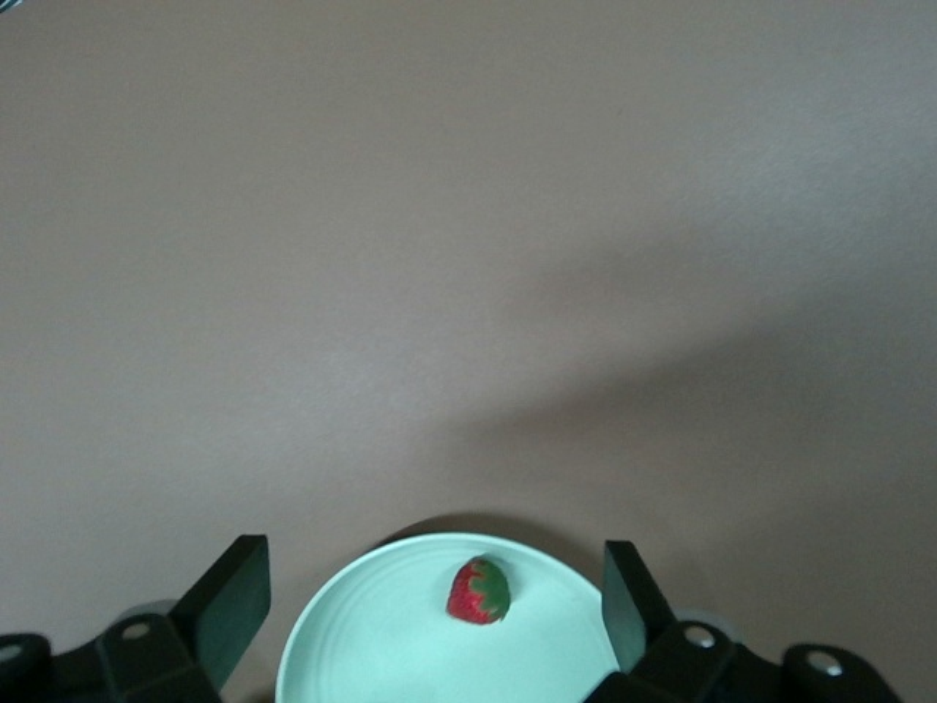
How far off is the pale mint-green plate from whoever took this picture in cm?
31.3 centimetres.
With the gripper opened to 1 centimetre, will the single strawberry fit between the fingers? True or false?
False.
